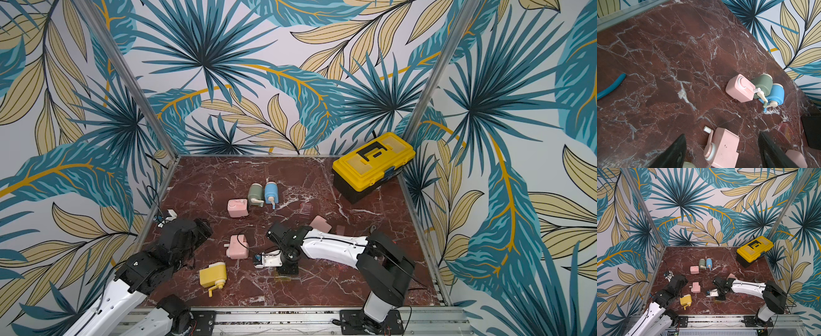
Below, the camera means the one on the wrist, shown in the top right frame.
Q: Going by the picture from the wrist, should the gripper shift up or shift down to point at the pink sharpener near (724, 146)?
(A) down
(B) up
A: A
Q: How far does the TCP still need to travel forward to reach the level of the pink sharpener near (724, 146)?
(A) 3.7 cm
(B) 7.2 cm
(C) 1.9 cm
A: B
Q: Which side of the fingers is the pink sharpener near (724, 146) on, and how far over?
A: right: 0.3 cm
